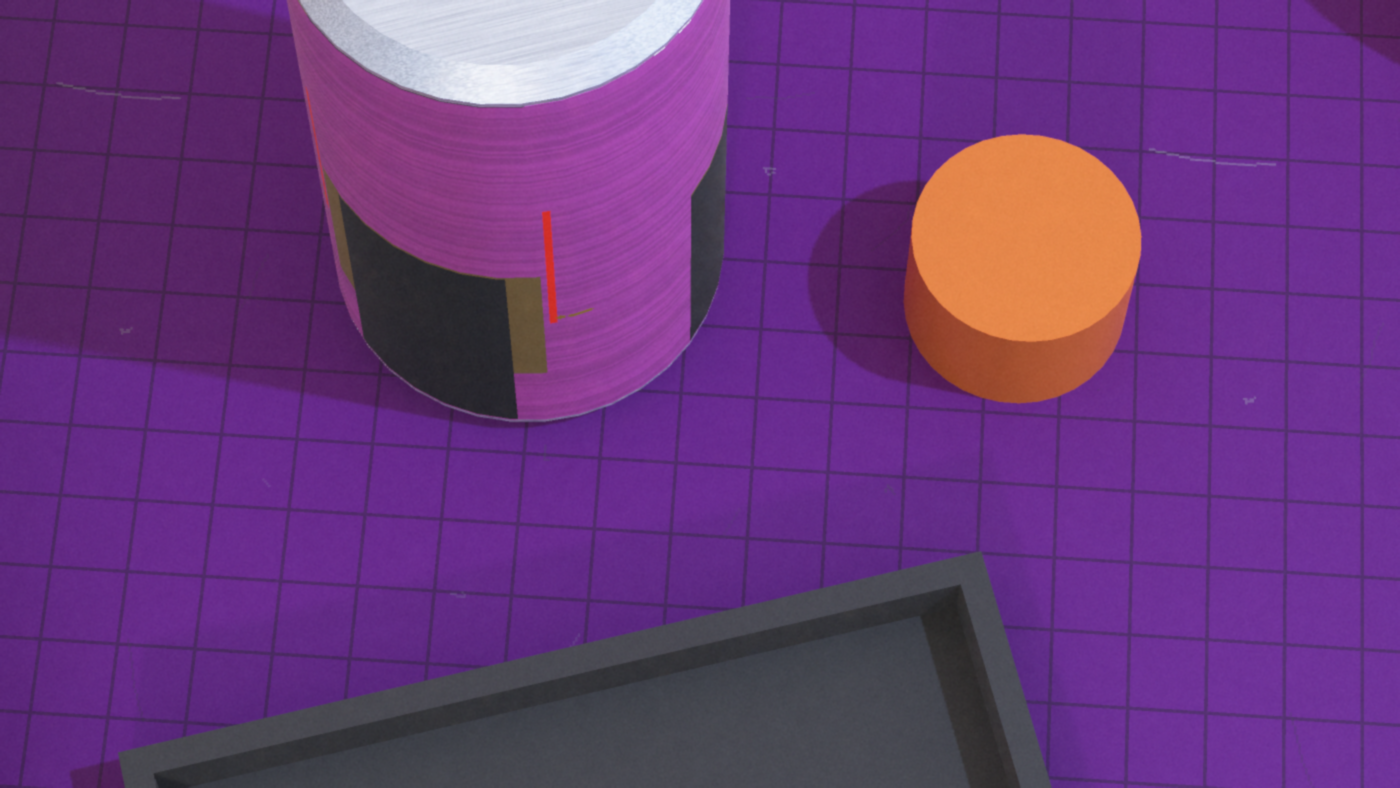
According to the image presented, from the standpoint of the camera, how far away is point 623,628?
0.652 m

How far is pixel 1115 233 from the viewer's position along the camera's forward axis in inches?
25.70

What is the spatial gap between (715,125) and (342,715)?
11.2 centimetres

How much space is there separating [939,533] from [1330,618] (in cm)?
6.6

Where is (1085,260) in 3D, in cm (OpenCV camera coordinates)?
(6.3, -2.2, 65.1)

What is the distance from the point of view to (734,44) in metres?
0.695

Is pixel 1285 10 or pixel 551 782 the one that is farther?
pixel 1285 10

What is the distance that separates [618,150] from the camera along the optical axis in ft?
1.904

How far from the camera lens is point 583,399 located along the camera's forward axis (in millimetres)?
657

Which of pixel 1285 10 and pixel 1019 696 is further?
pixel 1285 10

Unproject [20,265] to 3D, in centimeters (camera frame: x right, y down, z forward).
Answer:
(-11.6, -2.2, 67.7)

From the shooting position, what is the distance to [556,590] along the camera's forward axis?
654mm

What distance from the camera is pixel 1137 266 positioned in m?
0.650

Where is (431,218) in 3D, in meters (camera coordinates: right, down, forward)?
(-0.040, -0.026, 0.596)

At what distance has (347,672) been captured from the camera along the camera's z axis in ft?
2.128

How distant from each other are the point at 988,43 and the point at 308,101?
0.476ft

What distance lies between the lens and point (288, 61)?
0.693 meters

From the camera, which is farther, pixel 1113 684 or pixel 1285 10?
pixel 1285 10

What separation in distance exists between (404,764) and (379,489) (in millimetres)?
49

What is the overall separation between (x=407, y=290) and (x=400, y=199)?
0.110 ft

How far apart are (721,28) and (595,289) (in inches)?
2.13
